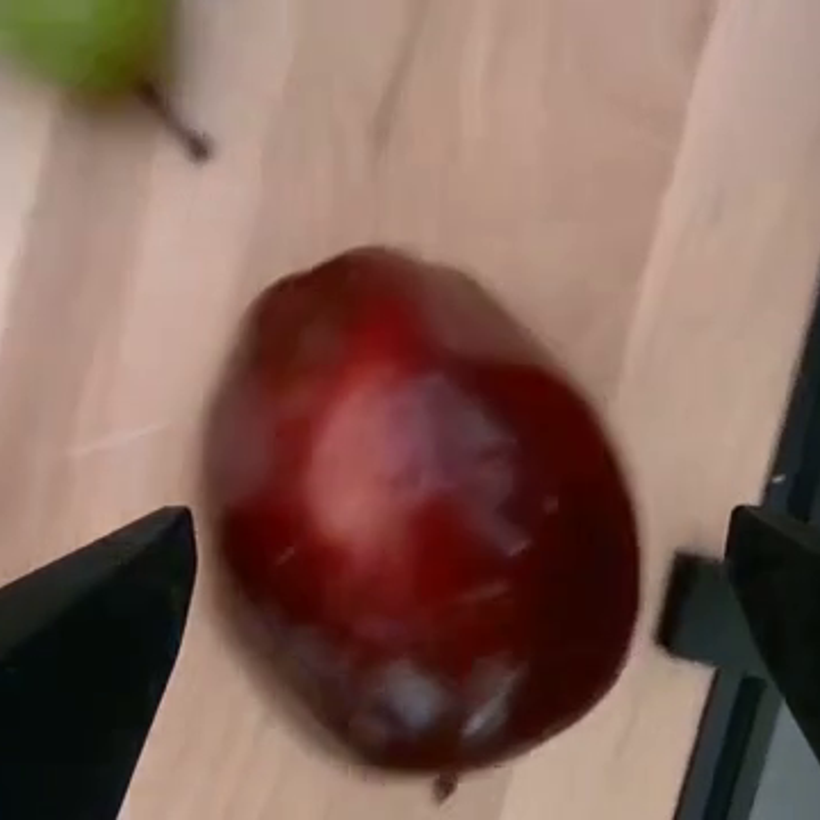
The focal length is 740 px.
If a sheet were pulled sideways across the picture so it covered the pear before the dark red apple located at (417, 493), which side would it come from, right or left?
Left
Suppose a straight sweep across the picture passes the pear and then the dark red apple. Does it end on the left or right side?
Right
